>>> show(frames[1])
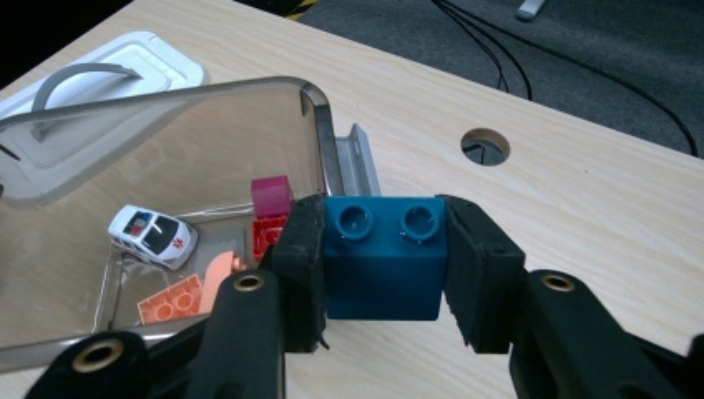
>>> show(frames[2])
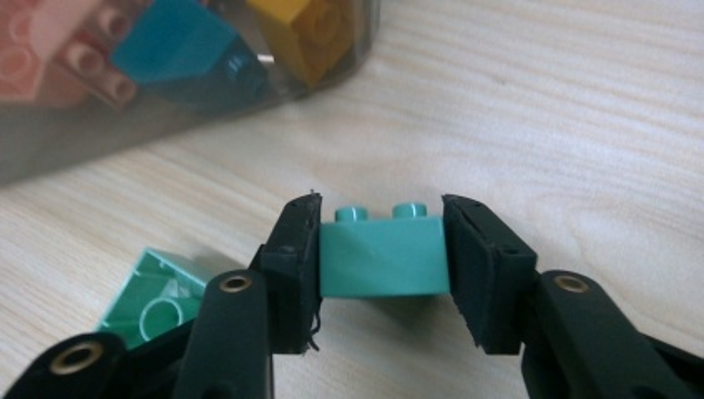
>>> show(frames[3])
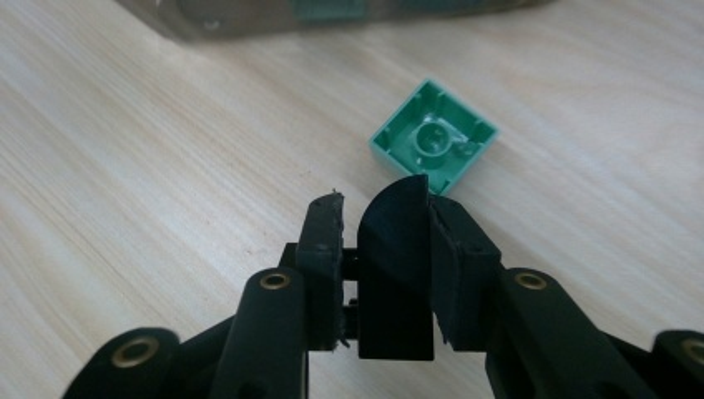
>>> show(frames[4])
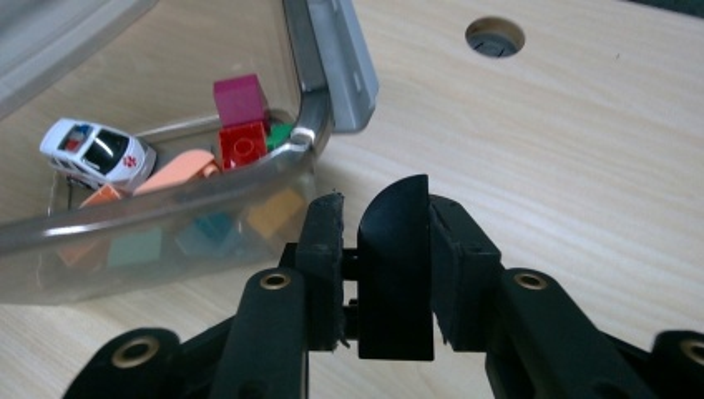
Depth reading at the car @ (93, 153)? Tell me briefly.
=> 0.238 meters or so.
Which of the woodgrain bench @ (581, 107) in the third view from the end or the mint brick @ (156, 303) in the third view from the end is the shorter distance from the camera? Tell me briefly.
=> Closer: the mint brick
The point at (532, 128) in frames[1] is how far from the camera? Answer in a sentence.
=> The point at (532, 128) in frames[1] sits about 0.380 meters away.
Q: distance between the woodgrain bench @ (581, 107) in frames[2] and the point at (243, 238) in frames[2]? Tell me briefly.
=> Looks like 0.129 meters.
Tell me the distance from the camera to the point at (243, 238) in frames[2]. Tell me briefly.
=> 0.129 meters.
